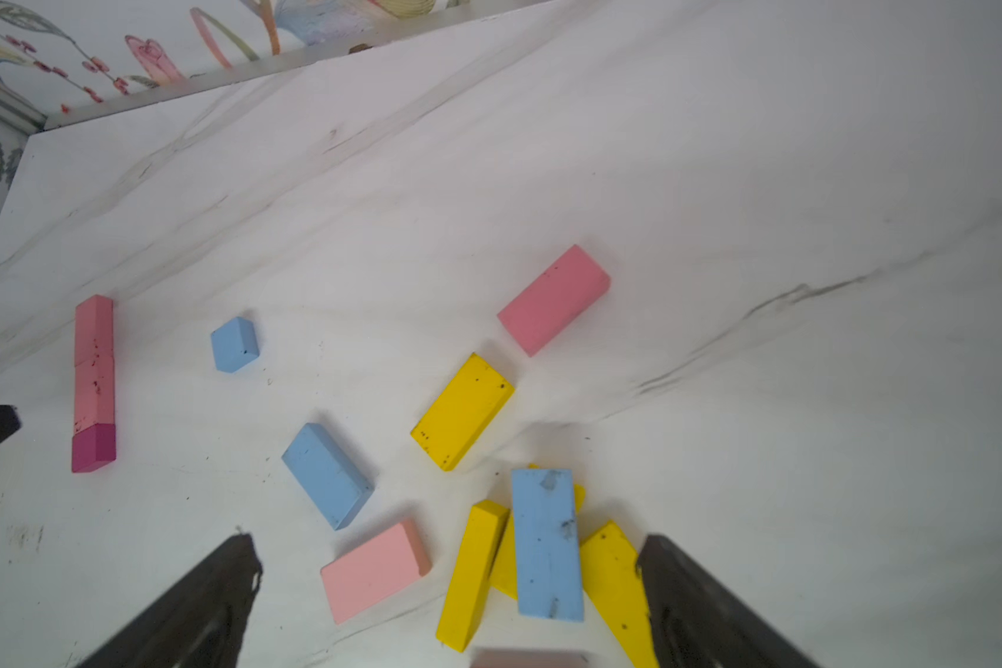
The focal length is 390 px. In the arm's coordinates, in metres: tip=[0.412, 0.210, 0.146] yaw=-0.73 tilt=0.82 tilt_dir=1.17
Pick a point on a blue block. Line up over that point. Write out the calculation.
Blue block: at (545, 544)
Where the gripper would land: (517, 516)
Gap right in the image ~ 0.013 m
Gap up in the image ~ -0.011 m
Image right, in the arm's axes = (cos(yaw), sin(yaw)) = (cos(-0.73), sin(-0.73)) = (0.745, -0.667)
Image up, in the arm's axes = (-sin(yaw), cos(yaw)) = (0.667, 0.745)
Move = gap right * image right + gap up * image up = 0.013 * (0.745, -0.667) + (-0.011) * (0.667, 0.745) = (0.002, -0.017) m
New position = tip + move = (0.412, 0.210) + (0.002, -0.017) = (0.414, 0.193) m
Distance to move = sqrt(0.002**2 + (-0.017)**2) = 0.017 m
Lined up already (within 0.02 m)? 0.017 < 0.02, so yes
